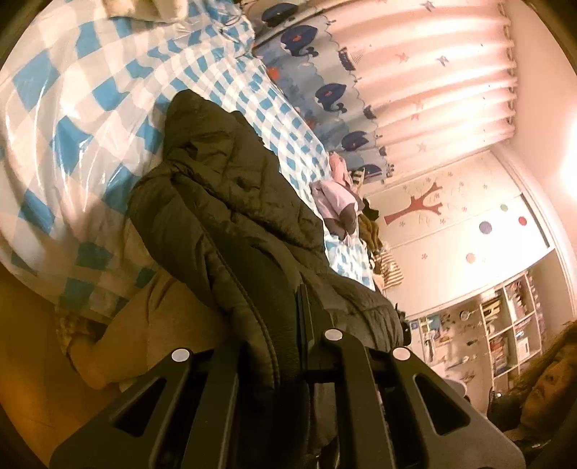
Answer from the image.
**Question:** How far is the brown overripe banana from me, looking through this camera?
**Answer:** I can't spot any brown overripe banana.

**Question:** For the spot at (365, 55) and the tree decal, whose distance to the camera is larger?
**Answer:** the tree decal

**Question:** Give me the depth of the spot at (450, 205).
**Answer:** 5.7 feet

